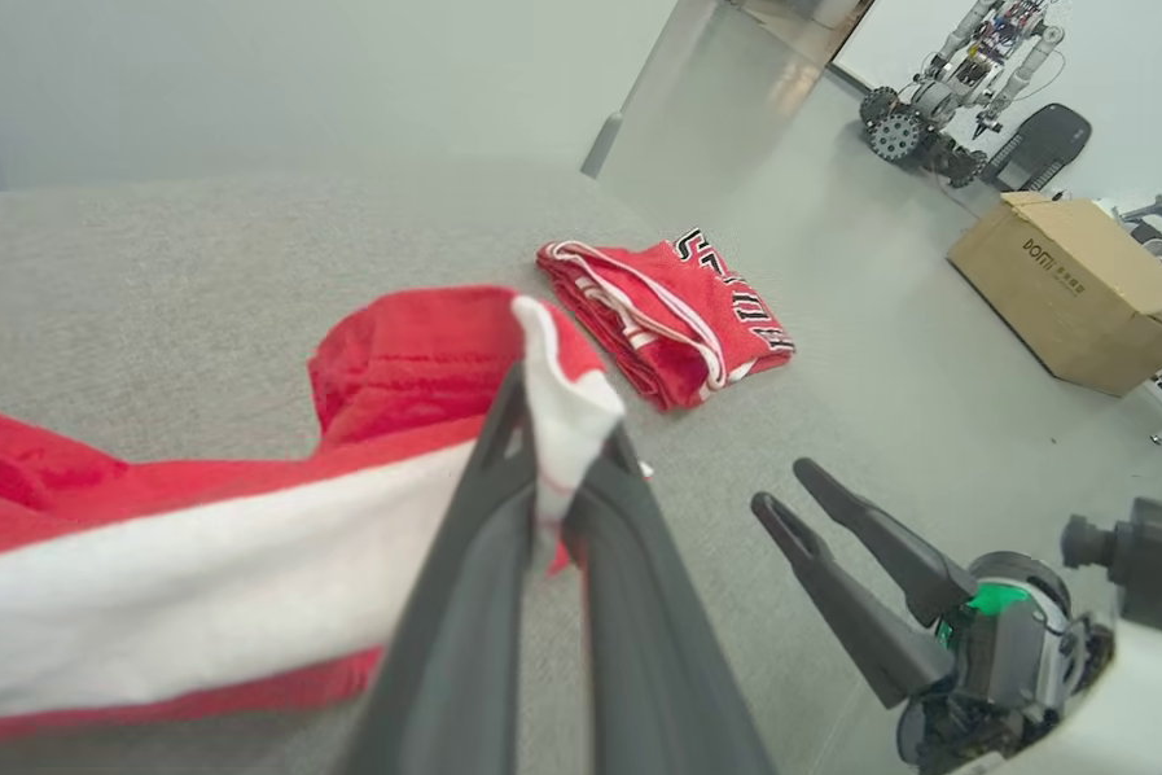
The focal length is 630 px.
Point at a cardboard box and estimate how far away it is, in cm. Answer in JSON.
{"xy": [1077, 285], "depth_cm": 179.9}
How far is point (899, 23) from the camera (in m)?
3.56
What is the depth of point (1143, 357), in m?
1.80
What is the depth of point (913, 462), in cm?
127.9
